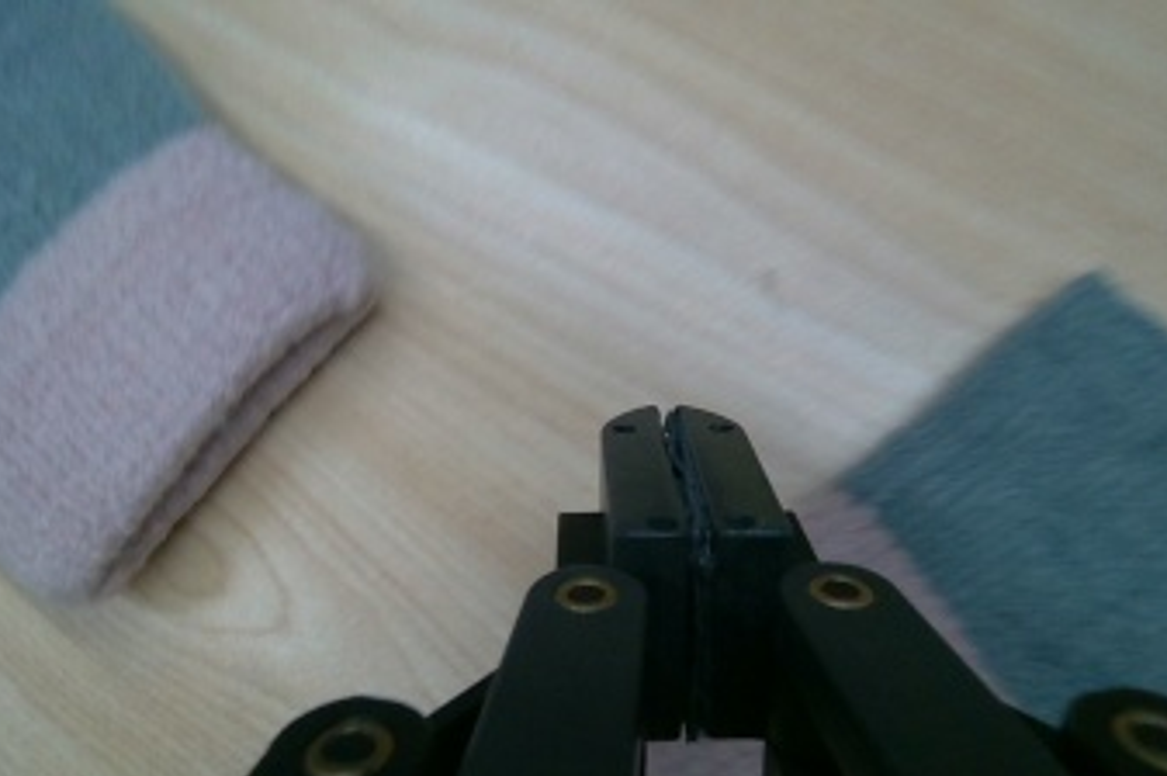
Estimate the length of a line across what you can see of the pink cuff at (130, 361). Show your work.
Actual size ~ 5.2 cm
Opposite edges: (25, 266), (236, 456)
Size in pixels = sqrt((236 - 25)**2 + (456 - 266)**2) = 284 px
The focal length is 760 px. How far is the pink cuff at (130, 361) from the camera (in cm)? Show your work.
Distance from the camera = focal length * actual size / size in pixels = 760 * 5.2 / 284 = 13.9 cm
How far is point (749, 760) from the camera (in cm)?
11.9
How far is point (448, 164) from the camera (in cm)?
15.5
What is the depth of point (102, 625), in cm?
13.2
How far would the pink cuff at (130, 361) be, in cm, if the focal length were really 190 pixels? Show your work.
Distance from the camera = focal length * actual size / size in pixels = 190 * 5.2 / 284 = 3.5 cm
